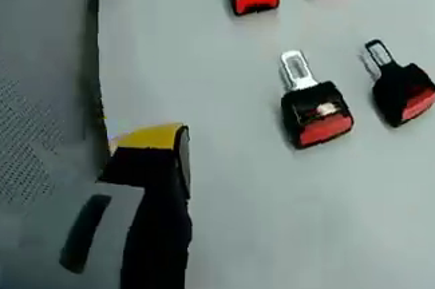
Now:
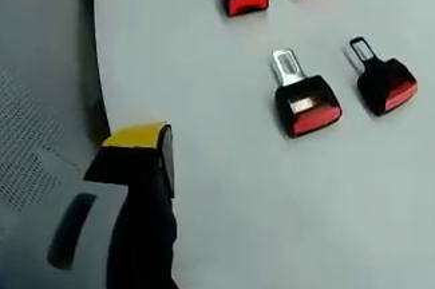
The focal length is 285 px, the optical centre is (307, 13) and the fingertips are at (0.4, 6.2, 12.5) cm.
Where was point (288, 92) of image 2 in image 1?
[295, 99]
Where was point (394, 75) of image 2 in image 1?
[413, 82]
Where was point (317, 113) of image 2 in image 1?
[327, 122]
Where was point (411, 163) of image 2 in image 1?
[430, 175]
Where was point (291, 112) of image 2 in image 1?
[296, 121]
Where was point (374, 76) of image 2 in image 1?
[391, 83]
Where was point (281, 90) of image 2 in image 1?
[289, 96]
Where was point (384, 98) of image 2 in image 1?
[402, 107]
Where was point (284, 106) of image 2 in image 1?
[290, 114]
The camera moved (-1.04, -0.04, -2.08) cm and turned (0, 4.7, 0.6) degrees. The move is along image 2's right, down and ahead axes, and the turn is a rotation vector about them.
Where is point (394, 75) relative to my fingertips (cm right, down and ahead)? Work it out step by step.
Same point in image 1: (413, 82)
Lens distortion: too large to triangulate
Depth ≈ 28.3 cm
Right of the camera ≈ 9.1 cm
Down from the camera ≈ 6.6 cm
Offset = (right, down, depth) − fingertips = (9.1, 6.6, 28.3) − (0.4, 6.2, 12.5) = (8.7, 0.4, 15.8) cm
Between the fingers? no
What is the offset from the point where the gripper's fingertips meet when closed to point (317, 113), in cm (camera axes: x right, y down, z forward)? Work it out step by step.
Same point in image 1: (327, 122)
Lens distortion: small
Corrected for the turn = (327, 122) rotated by (0, -4.7, -0.6) degrees = (305, 122)
Parallax in x = 305 − 317 = -12 px
Pixels from centre = 305 − 307 = -2 px
Depth = (focal length × move right − pixels from centre × move ahead) ÷ parallax = (285 × (-1.04) − (-2) × (-2.08)) ÷ (-12) = (-296.4 − 4.16) ÷ (-12) = -300.56 ÷ (-12) = 25.0 cm
Right of the camera ≈ 1.0 cm
Down from the camera ≈ 9.2 cm
Offset = (right, down, depth) − fingertips = (1.0, 9.2, 25.0) − (0.4, 6.2, 12.5) = (0.6, 3.0, 12.5) cm
Between the fingers? no
